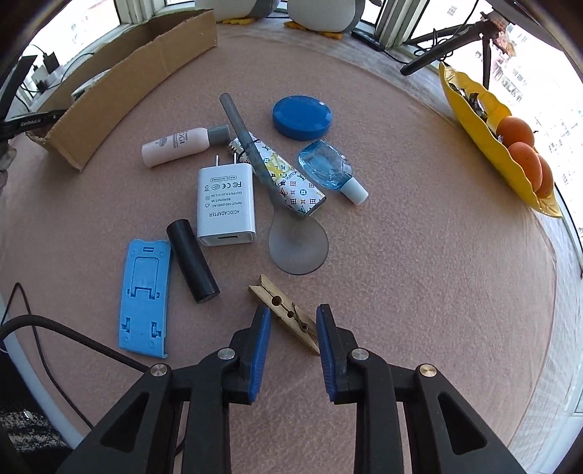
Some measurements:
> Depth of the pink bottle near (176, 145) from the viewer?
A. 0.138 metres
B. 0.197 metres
A
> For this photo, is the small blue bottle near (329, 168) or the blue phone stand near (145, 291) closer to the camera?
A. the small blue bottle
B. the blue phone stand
B
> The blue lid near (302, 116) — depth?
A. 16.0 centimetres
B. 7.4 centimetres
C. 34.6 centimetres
A
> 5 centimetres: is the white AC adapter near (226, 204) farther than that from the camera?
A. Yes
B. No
A
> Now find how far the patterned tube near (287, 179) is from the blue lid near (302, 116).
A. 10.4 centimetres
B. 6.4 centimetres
B
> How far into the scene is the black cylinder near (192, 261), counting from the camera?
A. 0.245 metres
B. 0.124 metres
B
